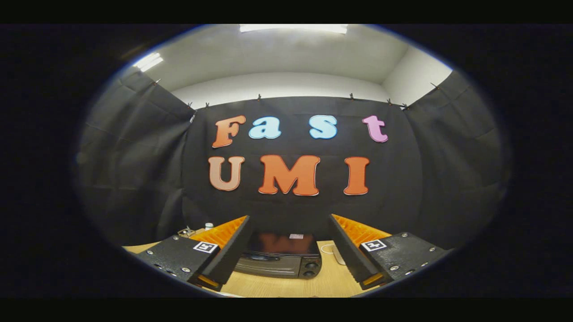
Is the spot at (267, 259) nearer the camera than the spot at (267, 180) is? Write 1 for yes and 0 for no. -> 1
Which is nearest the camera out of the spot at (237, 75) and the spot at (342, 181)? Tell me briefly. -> The nearer one is the spot at (342, 181).
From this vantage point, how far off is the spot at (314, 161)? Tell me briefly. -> Approximately 0.865 metres.
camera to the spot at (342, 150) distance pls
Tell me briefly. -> That's 0.861 metres.
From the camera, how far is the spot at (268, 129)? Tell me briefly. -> It's 0.930 metres away.
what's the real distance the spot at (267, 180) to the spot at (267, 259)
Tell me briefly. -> That's roughly 0.560 metres.
